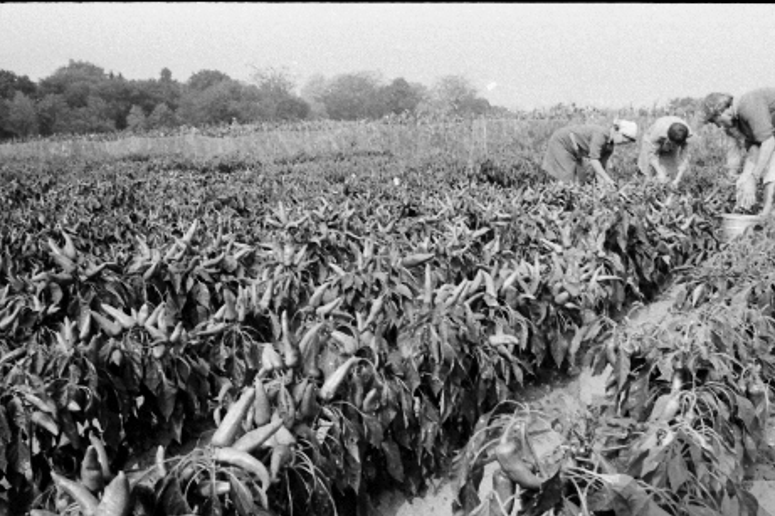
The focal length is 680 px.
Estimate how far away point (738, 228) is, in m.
5.762
